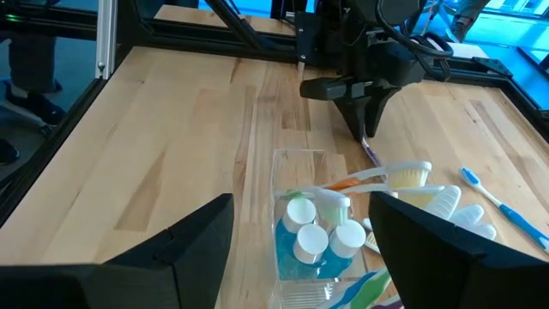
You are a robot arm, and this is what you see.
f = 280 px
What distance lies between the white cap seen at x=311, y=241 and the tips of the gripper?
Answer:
3.8 in.
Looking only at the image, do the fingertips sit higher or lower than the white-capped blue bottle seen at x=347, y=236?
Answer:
Higher.
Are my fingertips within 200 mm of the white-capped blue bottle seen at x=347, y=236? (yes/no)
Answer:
Yes.
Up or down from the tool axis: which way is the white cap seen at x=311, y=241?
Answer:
Down.
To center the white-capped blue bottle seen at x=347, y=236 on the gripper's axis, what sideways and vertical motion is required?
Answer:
Right: 1.5 in, then down: 2.8 in.
